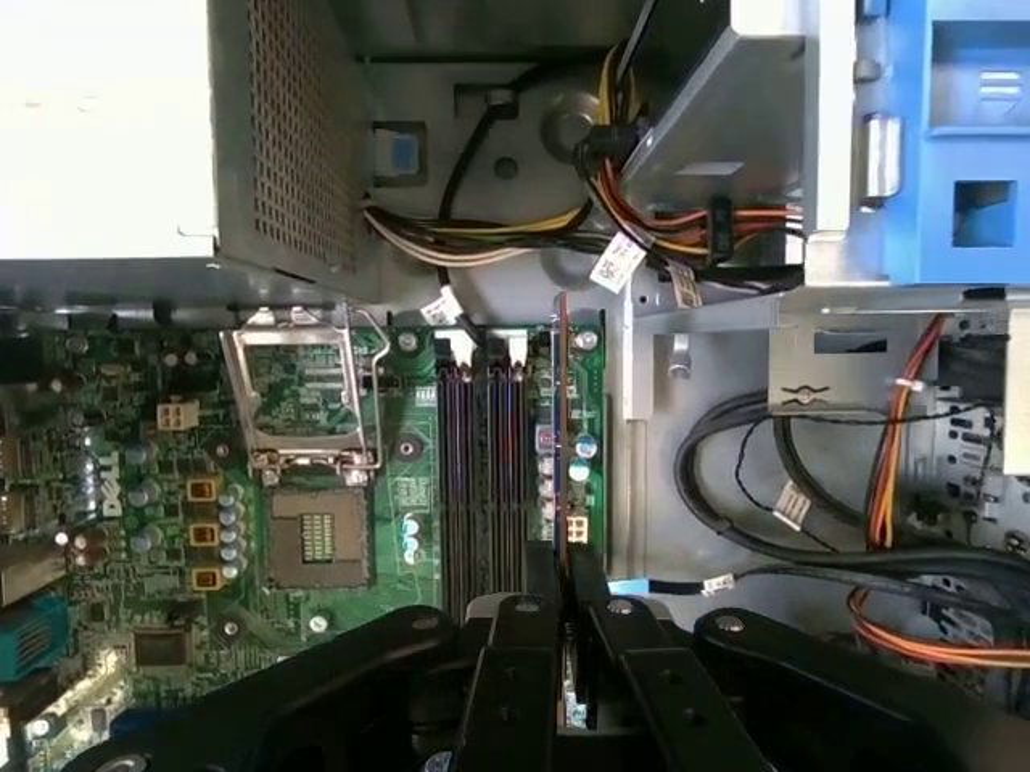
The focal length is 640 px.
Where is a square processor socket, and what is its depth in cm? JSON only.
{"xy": [316, 529], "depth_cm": 26.0}
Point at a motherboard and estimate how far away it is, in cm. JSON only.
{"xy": [177, 554], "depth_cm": 26.0}
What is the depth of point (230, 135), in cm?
11.8
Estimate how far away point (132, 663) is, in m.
0.264
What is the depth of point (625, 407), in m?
0.268
